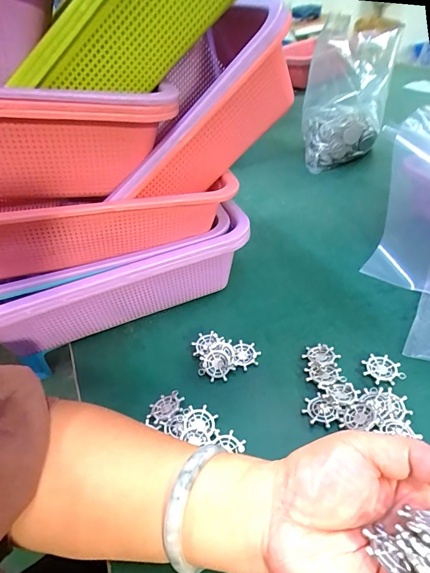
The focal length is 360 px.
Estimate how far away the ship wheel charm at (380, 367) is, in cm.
32.2
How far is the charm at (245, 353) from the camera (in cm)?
34.9
